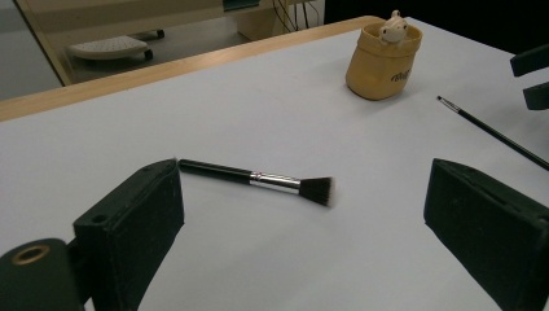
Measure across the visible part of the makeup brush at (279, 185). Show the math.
Real size ≈ 12.0 cm
Edge pixels: (203, 175), (330, 192)
Size in pixels = √((330 - 203)² + (192 - 175)²) = 128 px
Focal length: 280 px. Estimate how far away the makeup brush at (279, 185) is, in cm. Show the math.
Depth = focal length × real size / size in pixels = 280 × 12.0 / 128 = 26.2 cm
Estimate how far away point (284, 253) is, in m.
0.214
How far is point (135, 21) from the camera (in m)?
1.260
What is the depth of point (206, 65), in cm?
47.0
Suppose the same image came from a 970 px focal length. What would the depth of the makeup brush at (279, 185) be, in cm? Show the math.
Depth = focal length × real size / size in pixels = 970 × 12.0 / 128 = 90.9 cm
